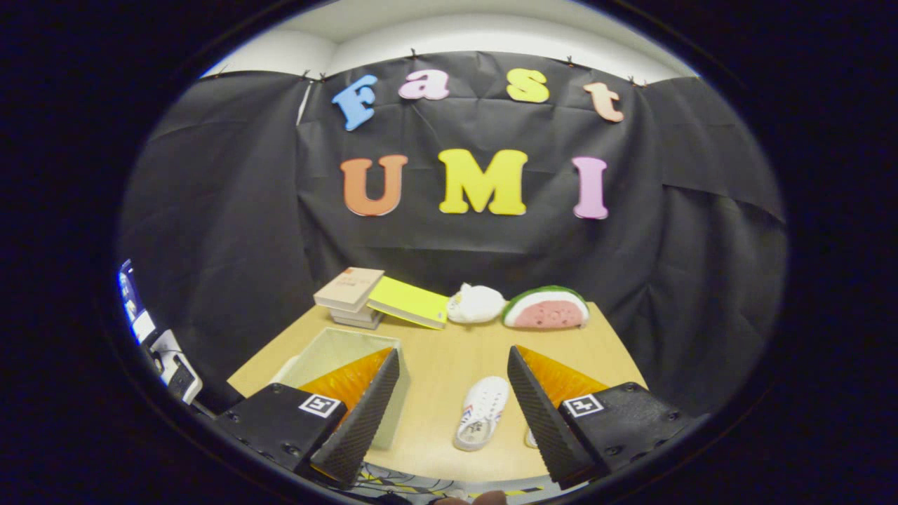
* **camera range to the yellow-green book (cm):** 70
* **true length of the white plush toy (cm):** 19
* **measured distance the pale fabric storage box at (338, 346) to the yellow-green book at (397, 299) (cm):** 28
